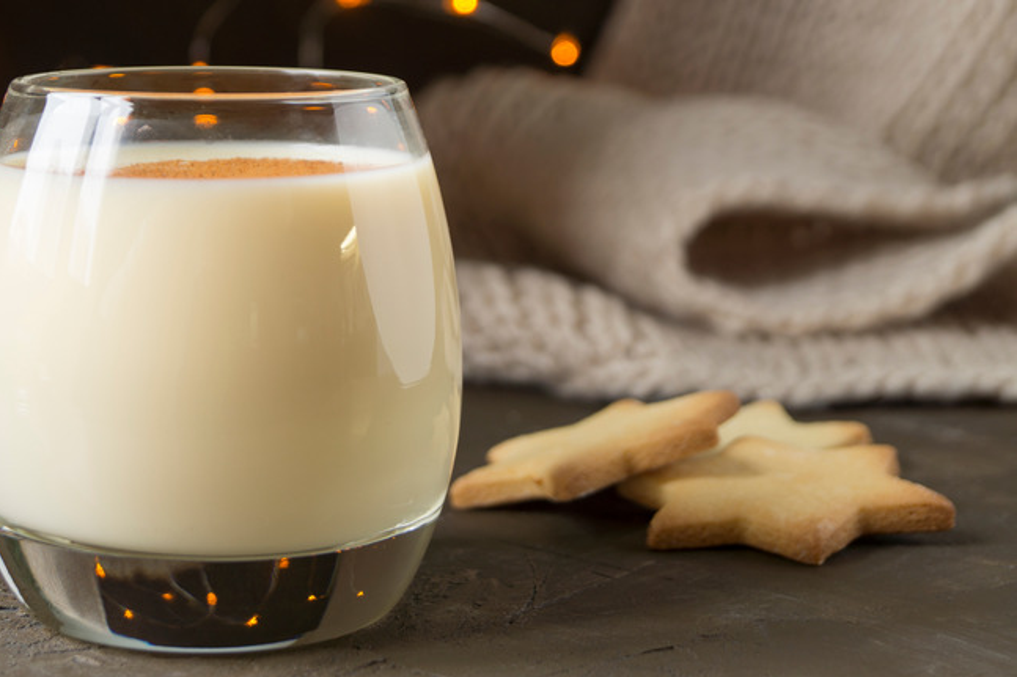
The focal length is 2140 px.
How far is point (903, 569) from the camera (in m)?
0.41
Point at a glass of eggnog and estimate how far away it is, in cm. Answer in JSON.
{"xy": [209, 354], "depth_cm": 33.9}
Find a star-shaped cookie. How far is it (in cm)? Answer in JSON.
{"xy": [785, 500], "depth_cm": 42.0}
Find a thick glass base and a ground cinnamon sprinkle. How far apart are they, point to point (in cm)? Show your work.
Thick glass base: pixel (206, 591), depth ≈ 35.1 cm
Ground cinnamon sprinkle: pixel (230, 167), depth ≈ 35.3 cm
Offset in the image plane ≈ 7.0 cm
Depth offset = 35.3 − 35.1 = 0.2 cm
Total distance = √(offset in the image plane² + depth offset²) = √(7.0² + 0.2²) = 7.0 cm
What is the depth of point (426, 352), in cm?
36.0
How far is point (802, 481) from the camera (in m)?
0.43
